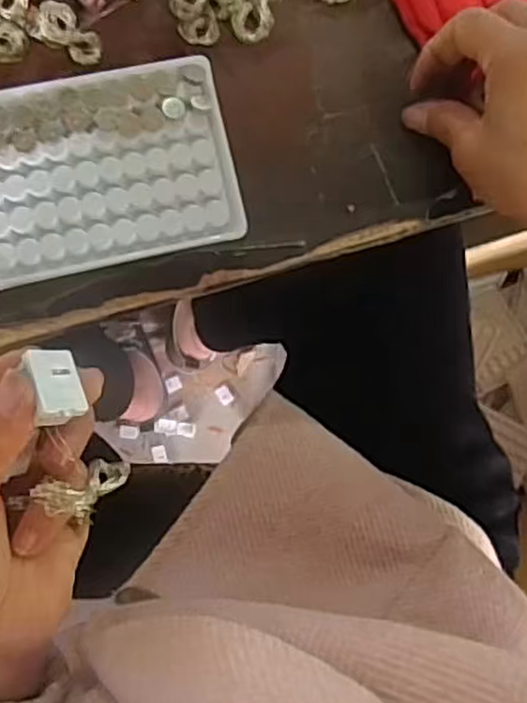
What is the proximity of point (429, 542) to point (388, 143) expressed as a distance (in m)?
0.227

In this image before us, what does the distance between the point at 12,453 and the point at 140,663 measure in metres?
0.087

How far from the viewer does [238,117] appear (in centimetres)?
35.8

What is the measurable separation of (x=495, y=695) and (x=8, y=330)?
0.832 ft

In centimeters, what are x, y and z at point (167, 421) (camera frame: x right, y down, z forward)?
(-14.3, 10.1, 105.1)

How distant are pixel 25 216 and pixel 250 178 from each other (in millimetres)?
114

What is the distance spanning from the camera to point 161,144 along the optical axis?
0.343 meters

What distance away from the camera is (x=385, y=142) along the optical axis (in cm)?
37.3

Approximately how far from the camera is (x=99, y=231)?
13.23 inches

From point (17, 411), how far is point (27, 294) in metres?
0.105

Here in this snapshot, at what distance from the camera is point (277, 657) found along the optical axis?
0.241 m

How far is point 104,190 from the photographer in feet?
1.104

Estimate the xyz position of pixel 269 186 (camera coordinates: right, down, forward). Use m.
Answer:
(0.003, -0.086, 0.360)

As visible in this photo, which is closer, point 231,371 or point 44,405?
point 44,405

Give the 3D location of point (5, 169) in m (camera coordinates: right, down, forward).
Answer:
(-0.125, -0.089, 0.331)

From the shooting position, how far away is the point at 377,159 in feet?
1.218

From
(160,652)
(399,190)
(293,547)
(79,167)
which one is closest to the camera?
(160,652)

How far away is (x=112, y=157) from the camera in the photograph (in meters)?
0.338

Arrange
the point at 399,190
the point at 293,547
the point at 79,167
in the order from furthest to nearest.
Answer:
the point at 293,547
the point at 399,190
the point at 79,167

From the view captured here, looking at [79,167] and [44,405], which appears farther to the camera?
[79,167]

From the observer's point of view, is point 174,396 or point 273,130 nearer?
point 273,130

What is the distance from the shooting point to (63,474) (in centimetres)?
27.5
